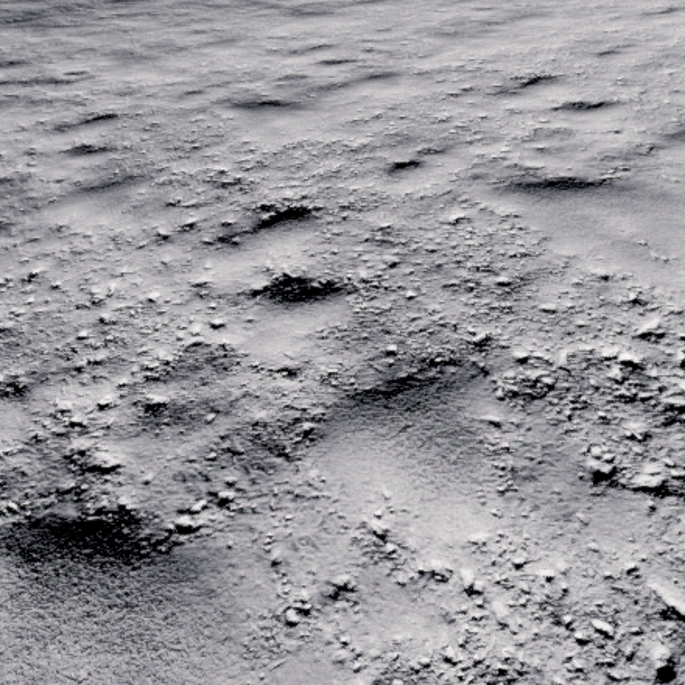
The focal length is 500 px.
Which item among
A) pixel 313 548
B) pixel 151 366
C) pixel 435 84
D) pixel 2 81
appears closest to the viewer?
pixel 313 548

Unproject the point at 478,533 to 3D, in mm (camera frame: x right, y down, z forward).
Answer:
(577, 797, 2245)

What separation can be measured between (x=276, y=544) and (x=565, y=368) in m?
1.77

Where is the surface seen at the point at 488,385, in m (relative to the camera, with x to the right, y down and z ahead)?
(0.79, 0.22, 2.78)

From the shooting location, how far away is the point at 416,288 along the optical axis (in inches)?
134

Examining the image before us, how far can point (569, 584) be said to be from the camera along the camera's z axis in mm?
2079

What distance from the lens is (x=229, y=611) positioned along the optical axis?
2.12 metres

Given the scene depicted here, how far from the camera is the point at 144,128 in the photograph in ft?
20.2

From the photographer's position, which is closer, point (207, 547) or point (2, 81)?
point (207, 547)

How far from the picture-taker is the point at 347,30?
902 centimetres

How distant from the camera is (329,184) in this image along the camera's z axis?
4.60m

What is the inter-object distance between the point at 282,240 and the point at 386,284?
3.46 ft

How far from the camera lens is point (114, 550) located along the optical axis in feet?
7.64

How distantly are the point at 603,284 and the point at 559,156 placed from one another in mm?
1884

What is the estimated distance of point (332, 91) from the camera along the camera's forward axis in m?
6.65

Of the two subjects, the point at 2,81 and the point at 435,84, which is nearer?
the point at 435,84

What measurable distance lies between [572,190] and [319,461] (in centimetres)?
311

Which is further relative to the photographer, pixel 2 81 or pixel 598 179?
pixel 2 81

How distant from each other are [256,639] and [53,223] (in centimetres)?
425

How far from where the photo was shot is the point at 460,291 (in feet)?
10.9

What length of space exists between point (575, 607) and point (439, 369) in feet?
4.11

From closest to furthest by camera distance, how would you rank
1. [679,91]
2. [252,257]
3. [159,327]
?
[159,327] < [252,257] < [679,91]

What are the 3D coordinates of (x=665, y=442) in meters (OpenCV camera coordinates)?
(1.51, 0.45, 2.44)
